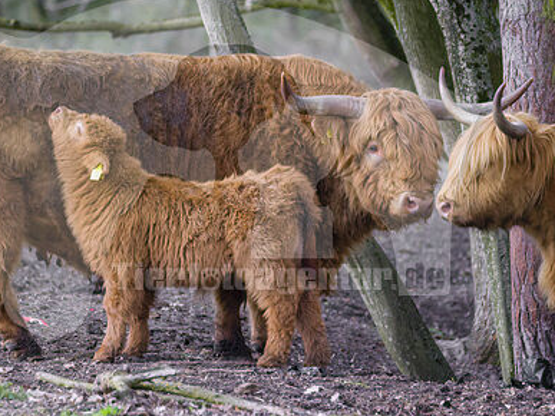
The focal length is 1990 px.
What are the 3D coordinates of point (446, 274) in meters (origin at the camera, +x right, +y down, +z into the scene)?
(1.98, 0.78, 23.42)

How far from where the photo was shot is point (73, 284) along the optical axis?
18.2m

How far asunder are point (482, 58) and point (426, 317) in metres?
7.80

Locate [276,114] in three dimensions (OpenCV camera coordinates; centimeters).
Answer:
(-1, -60, 1281)

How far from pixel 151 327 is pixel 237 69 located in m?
2.80

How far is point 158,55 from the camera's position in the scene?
13233 mm

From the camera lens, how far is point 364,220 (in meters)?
12.8

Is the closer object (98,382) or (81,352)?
(98,382)

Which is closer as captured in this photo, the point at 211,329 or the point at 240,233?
the point at 240,233

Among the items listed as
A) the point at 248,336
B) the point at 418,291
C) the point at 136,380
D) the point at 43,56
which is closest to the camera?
the point at 136,380

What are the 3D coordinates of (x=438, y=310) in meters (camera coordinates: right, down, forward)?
(1.68, 1.07, 20.93)

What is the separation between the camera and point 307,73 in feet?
43.1

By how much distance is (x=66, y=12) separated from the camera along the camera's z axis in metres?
58.6

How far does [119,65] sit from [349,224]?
1804 millimetres

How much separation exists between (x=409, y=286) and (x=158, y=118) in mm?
10151

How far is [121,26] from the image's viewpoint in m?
19.8

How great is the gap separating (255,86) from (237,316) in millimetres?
1530

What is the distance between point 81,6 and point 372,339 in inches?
1527

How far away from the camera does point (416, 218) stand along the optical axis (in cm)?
1197

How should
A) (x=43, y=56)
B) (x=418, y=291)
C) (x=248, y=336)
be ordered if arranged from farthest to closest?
(x=418, y=291)
(x=248, y=336)
(x=43, y=56)

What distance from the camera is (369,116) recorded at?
39.9 feet

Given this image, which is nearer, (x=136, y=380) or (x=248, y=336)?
(x=136, y=380)

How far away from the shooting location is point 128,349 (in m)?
11.8
